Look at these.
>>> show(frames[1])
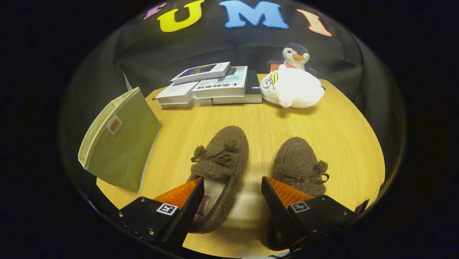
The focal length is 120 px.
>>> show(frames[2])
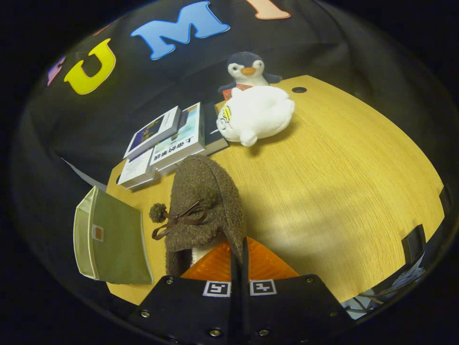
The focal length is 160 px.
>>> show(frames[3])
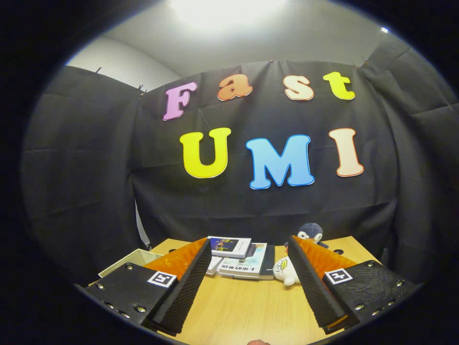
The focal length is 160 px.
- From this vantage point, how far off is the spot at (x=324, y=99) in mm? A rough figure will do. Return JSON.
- {"estimate_mm": 709}
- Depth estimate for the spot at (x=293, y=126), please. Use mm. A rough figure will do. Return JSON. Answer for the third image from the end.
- {"estimate_mm": 271}
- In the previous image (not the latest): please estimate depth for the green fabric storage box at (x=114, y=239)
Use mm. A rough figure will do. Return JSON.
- {"estimate_mm": 254}
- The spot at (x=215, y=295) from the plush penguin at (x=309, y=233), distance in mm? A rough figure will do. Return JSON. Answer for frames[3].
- {"estimate_mm": 442}
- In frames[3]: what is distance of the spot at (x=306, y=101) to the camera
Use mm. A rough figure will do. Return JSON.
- {"estimate_mm": 748}
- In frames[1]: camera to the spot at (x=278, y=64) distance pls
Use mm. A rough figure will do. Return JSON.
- {"estimate_mm": 334}
